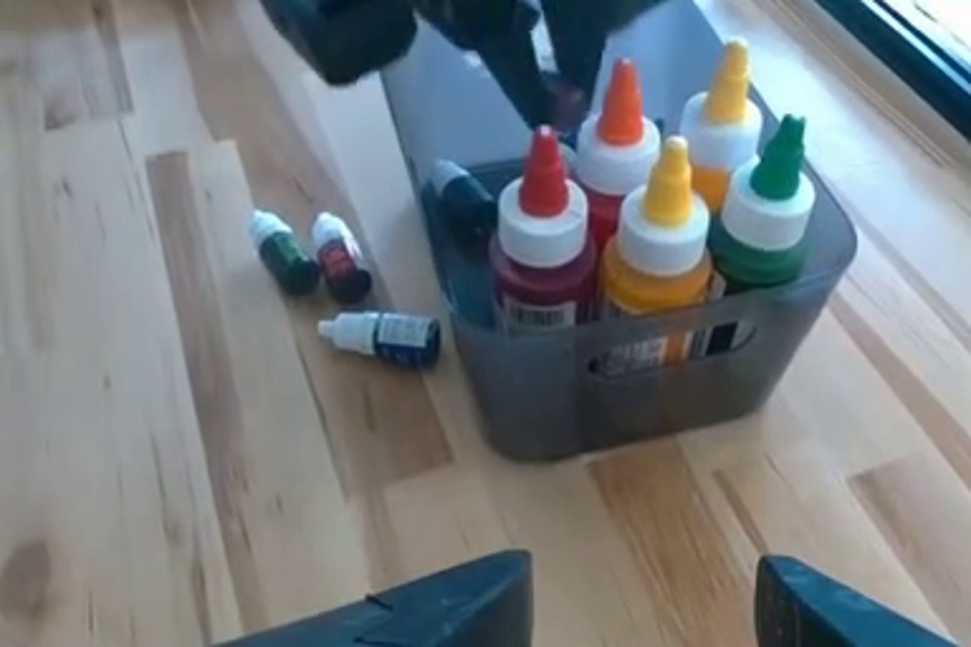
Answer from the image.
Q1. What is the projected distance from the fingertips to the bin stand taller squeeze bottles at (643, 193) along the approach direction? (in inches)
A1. 6

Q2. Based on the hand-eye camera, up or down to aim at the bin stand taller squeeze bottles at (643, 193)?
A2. up

